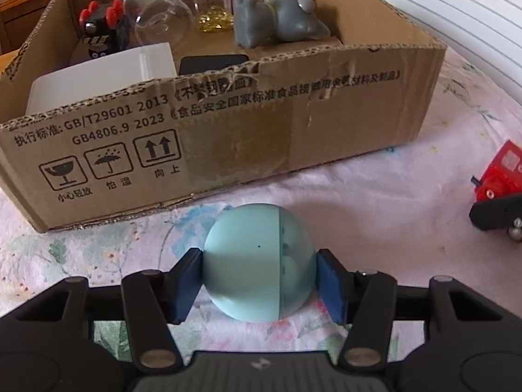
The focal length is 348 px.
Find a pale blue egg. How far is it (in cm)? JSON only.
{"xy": [260, 262], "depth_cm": 13.2}
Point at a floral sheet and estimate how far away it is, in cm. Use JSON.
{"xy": [8, 267], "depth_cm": 15.2}
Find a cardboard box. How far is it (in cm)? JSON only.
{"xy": [218, 141], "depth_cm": 16.3}
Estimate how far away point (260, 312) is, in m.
0.131
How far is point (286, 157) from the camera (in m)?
0.186
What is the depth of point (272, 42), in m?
0.271
